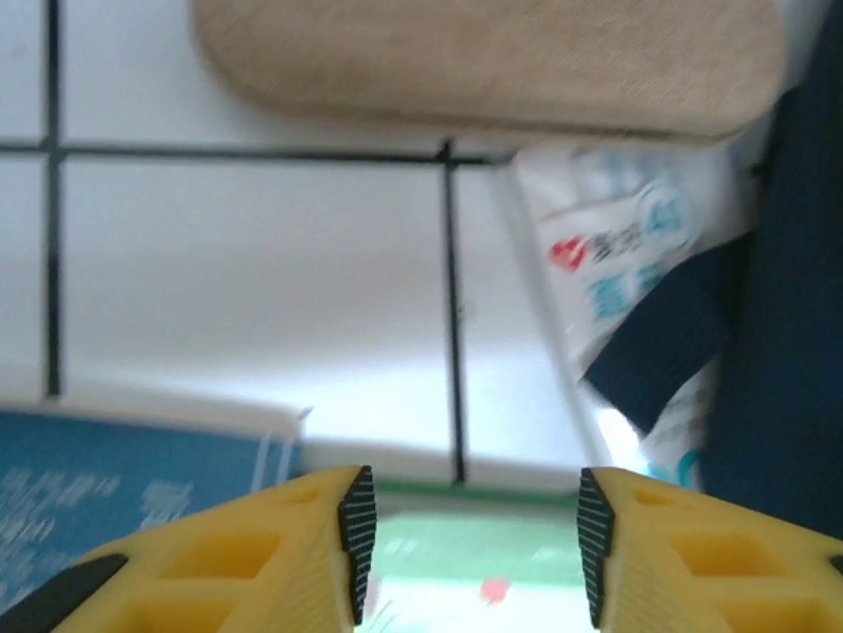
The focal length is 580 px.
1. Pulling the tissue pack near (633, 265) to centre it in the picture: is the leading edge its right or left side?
Left
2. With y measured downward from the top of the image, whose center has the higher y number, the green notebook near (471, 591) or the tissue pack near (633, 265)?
The green notebook
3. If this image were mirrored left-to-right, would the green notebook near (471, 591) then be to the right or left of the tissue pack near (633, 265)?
Right
